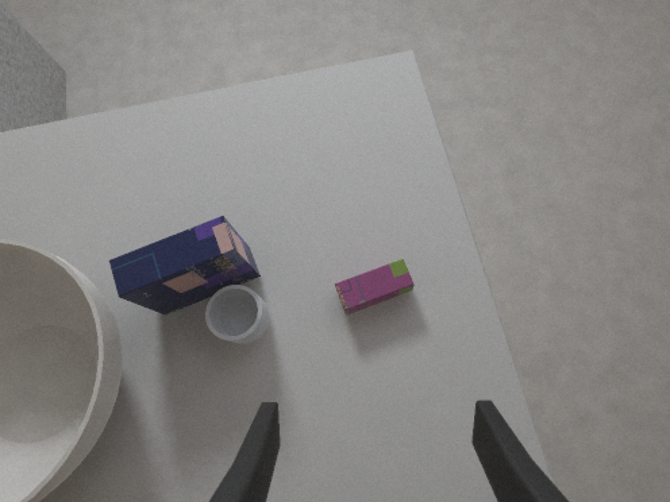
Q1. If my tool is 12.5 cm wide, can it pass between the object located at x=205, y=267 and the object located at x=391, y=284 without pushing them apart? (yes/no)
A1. no

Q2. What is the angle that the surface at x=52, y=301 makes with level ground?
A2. 38°

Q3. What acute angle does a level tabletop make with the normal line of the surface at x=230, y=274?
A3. 0°

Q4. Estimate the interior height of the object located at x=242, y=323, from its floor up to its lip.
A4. 2.2 cm

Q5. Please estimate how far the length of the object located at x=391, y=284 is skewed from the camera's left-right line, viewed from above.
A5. 19°

